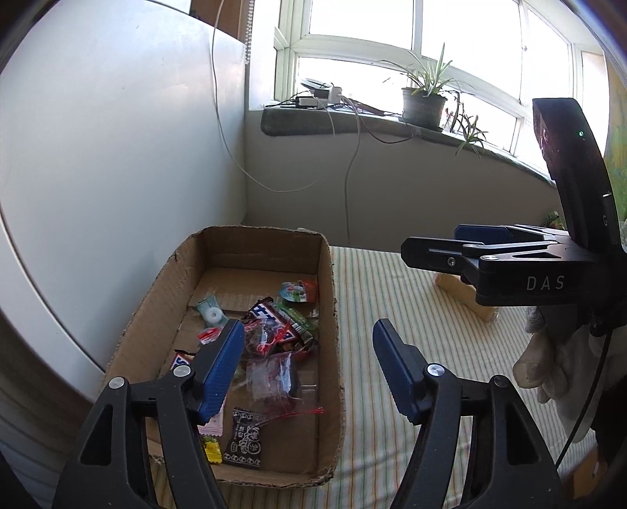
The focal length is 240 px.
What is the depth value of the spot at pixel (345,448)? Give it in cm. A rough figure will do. Approximately 15 centimeters.
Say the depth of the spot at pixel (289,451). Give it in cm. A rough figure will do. Approximately 15 centimeters.
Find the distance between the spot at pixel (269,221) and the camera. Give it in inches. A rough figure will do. Approximately 29 inches.
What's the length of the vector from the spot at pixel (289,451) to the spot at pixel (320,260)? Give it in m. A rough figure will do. Approximately 0.21 meters.
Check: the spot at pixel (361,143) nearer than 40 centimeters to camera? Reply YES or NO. NO.
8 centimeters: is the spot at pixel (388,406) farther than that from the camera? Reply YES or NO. YES.
